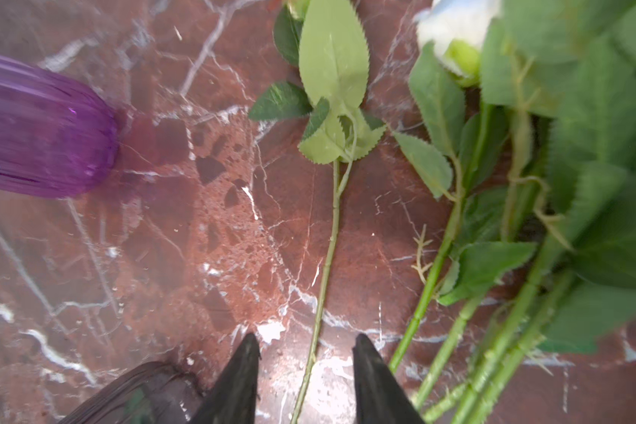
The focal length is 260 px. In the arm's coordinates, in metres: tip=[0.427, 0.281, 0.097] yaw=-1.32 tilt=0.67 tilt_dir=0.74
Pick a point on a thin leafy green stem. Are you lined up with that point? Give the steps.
Thin leafy green stem: pixel (529, 339)
Spot straight below the gripper: (342, 292)
Error right in the image ≈ 0.090 m
Error up in the image ≈ -0.007 m
Image right, in the arm's axes = (cos(yaw), sin(yaw)) = (cos(-1.32), sin(-1.32)) = (0.248, -0.969)
Image up, in the arm's axes = (-sin(yaw), cos(yaw)) = (0.969, 0.248)
Move = error right × image right + error up × image up = 0.090 × (0.248, -0.969) + (-0.007) × (0.969, 0.248) = (0.016, -0.089) m
Goal = tip + move = (0.427, 0.281) + (0.016, -0.089) = (0.443, 0.192) m
Length of the move = √(0.016² + (-0.089)²) = 0.090 m
Lined up (within 0.02 m)? 0.090 ≥ 0.02, so no
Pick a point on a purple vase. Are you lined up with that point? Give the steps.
Purple vase: pixel (33, 135)
Spot straight below the gripper: (342, 292)
Error right in the image ≈ -0.219 m
Error up in the image ≈ 0.107 m
Image right, in the arm's axes = (cos(yaw), sin(yaw)) = (cos(-1.32), sin(-1.32)) = (0.248, -0.969)
Image up, in the arm's axes = (-sin(yaw), cos(yaw)) = (0.969, 0.248)
Move = error right × image right + error up × image up = -0.219 × (0.248, -0.969) + 0.107 × (0.969, 0.248) = (0.049, 0.239) m
Goal = tip + move = (0.427, 0.281) + (0.049, 0.239) = (0.476, 0.520) m
Length of the move = √(0.049² + 0.239²) = 0.244 m
Lined up (within 0.02 m)? 0.244 ≥ 0.02, so no
